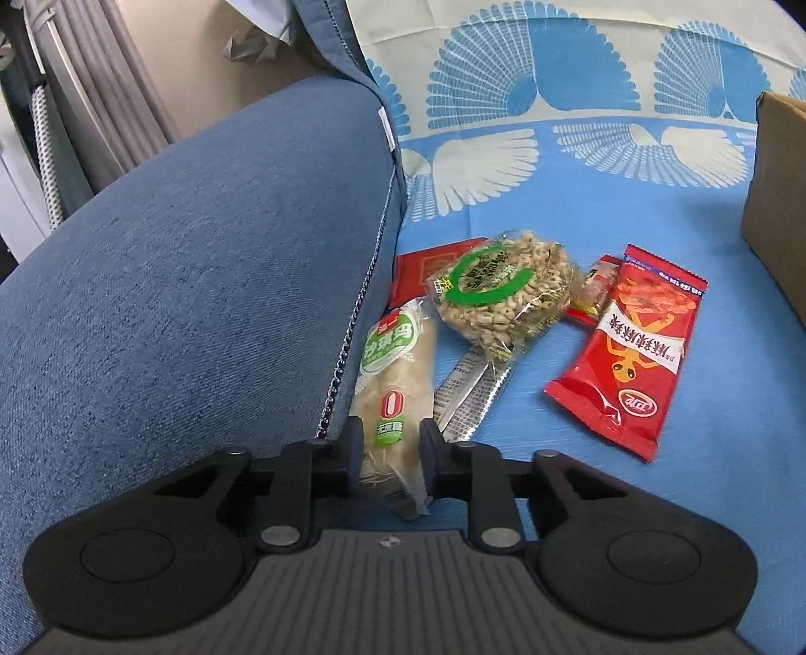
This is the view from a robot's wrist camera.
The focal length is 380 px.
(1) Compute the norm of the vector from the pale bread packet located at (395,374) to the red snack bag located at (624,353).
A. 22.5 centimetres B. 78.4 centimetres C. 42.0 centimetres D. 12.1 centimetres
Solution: D
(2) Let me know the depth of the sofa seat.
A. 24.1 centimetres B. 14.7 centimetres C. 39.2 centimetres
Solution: B
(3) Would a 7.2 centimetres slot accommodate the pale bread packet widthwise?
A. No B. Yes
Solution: B
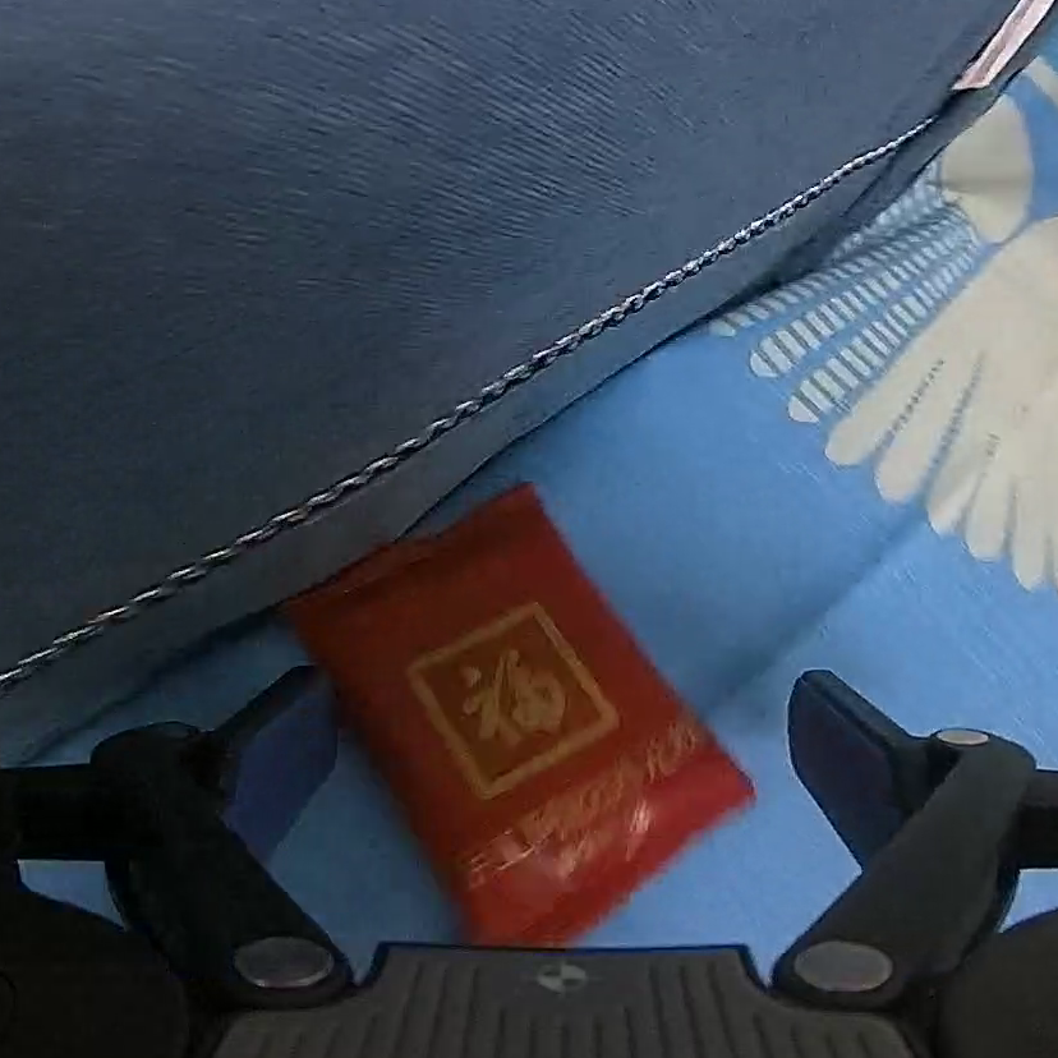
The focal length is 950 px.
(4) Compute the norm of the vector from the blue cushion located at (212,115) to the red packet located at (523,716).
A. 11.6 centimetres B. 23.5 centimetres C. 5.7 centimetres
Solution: A
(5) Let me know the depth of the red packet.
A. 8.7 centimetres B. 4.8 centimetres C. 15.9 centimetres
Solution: C
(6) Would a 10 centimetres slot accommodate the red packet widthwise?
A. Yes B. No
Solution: A
